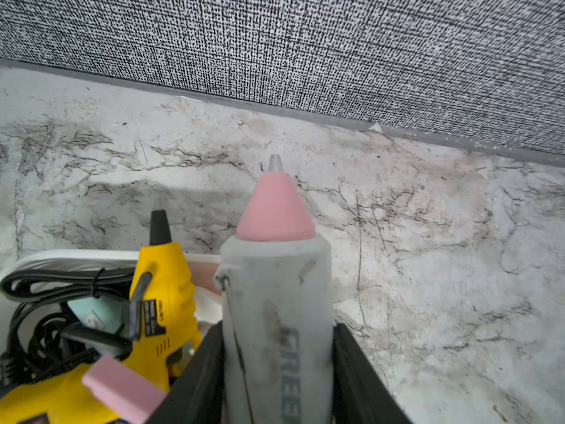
Please compute the straight-line distance between the spot at pixel x=430, y=225 and the spot at pixel x=225, y=159.
1: 40.5 centimeters
2: 25.2 centimeters
3: 65.0 centimeters
Answer:
2
The spot at pixel x=70, y=286 — depth?
1: 34.0 centimeters
2: 16.1 centimeters
Answer:
2
Camera distance of the spot at pixel x=453, y=42?
1: 22.6 centimeters
2: 40.8 centimeters
3: 73.5 centimeters
Answer:
1
